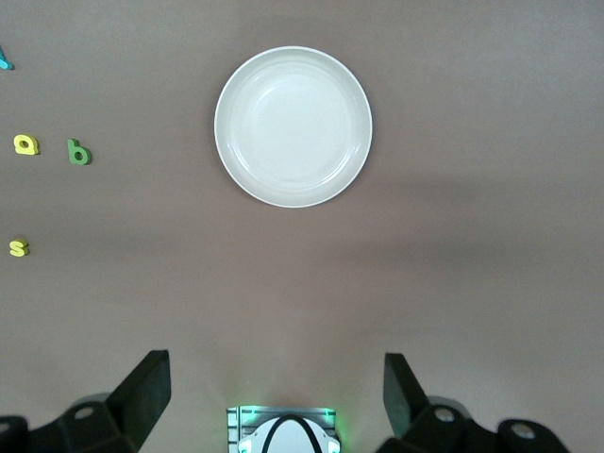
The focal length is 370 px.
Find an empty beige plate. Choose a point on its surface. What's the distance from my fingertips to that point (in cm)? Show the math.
Where the fingertips would meet: pixel (280, 361), depth ≈ 16.4 cm
Empty beige plate: pixel (292, 125), depth ≈ 47.2 cm
Forward = object depth - fingertip depth = 47.2 - 16.4 = 30.8 cm
Right of the fingertips ≈ -0.5 cm
Down from the fingertips ≈ -19.2 cm
Total distance = √(forward² + right² + down²) = √(30.8² + (-0.5)² + (-19.2)²) = 36.3 cm
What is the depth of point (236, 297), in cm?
56.4
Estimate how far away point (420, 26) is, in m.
0.44
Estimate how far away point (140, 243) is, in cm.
53.2
